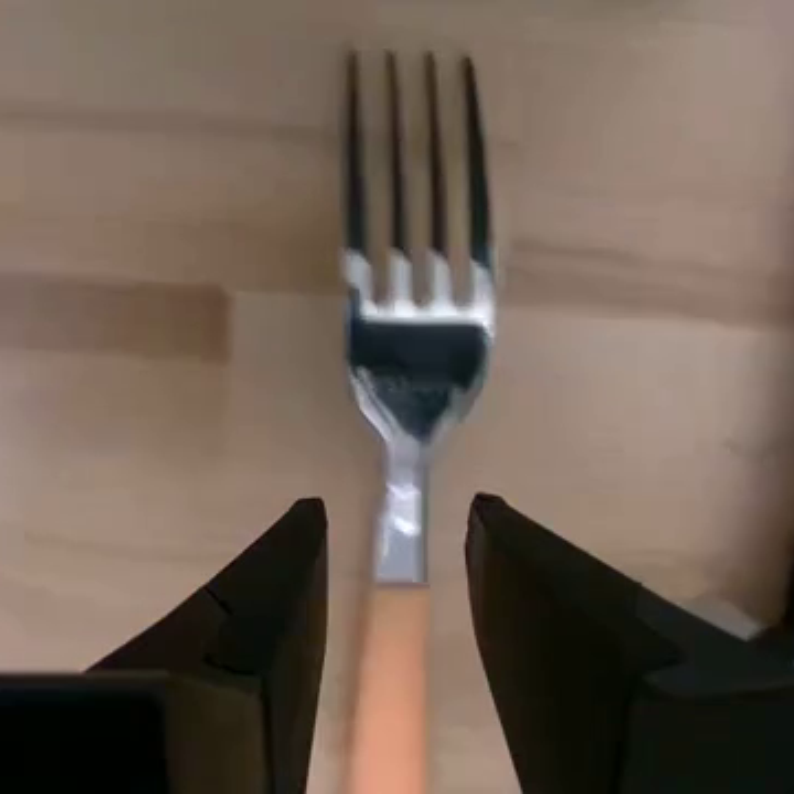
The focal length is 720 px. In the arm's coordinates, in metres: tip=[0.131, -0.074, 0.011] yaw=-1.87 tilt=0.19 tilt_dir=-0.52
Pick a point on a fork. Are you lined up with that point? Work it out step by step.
Fork: at (417, 340)
Going straight down, the gripper lands at: (388, 482)
Gap right in the picture ~ 0.004 m
Gap up in the picture ~ 0.026 m
Picture right, in the arm's axes = (cos(yaw), sin(yaw)) = (cos(-1.87), sin(-1.87)) = (-0.295, -0.956)
Picture up, in the arm's axes = (-sin(yaw), cos(yaw)) = (0.956, -0.295)
Move = gap right * picture right + gap up * picture up = 0.004 * (-0.295, -0.956) + 0.026 * (0.956, -0.295) = (0.024, -0.011) m
Target = tip + move = (0.131, -0.074) + (0.024, -0.011) = (0.155, -0.085) m
Length of the move = sqrt(0.024**2 + (-0.011)**2) = 0.026 m
Lined up (within 0.02 m)? 0.026 >= 0.02, so no
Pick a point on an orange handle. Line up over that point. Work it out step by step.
Orange handle: at (389, 759)
Going straight down, the gripper lands at: (388, 482)
Gap right in the picture ~ 0.002 m
Gap up in the picture ~ -0.059 m
Picture right, in the arm's axes = (cos(yaw), sin(yaw)) = (cos(-1.87), sin(-1.87)) = (-0.295, -0.956)
Picture up, in the arm's axes = (-sin(yaw), cos(yaw)) = (0.956, -0.295)
Move = gap right * picture right + gap up * picture up = 0.002 * (-0.295, -0.956) + (-0.059) * (0.956, -0.295) = (-0.057, 0.015) m
Target = tip + move = (0.131, -0.074) + (-0.057, 0.015) = (0.074, -0.059) m
Length of the move = sqrt((-0.057)**2 + 0.015**2) = 0.059 m
Lined up before moving (within 0.02 m)? 0.059 >= 0.02, so no
